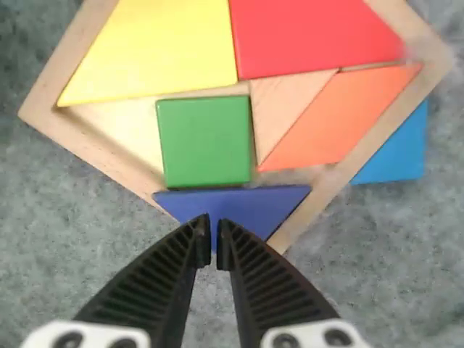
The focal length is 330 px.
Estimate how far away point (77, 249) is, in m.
0.150
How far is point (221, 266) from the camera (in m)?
0.114
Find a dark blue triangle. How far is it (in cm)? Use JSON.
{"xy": [246, 206], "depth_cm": 13.8}
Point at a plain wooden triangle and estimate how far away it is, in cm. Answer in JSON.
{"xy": [283, 109], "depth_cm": 12.9}
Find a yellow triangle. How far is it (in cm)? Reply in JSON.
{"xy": [159, 51], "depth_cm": 12.0}
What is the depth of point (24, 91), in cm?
13.0
